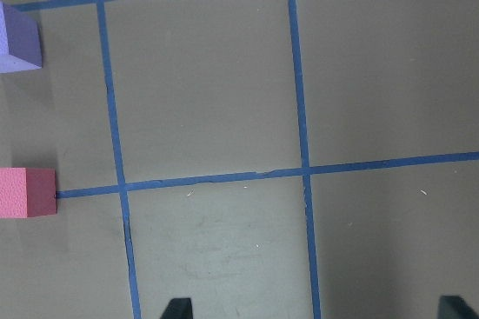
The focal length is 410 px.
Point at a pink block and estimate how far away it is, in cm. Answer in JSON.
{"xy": [28, 189], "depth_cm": 47.5}
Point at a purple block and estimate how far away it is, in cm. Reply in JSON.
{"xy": [20, 43], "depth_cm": 47.7}
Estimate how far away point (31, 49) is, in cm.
49.6
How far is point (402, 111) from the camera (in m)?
0.508
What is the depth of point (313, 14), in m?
0.500
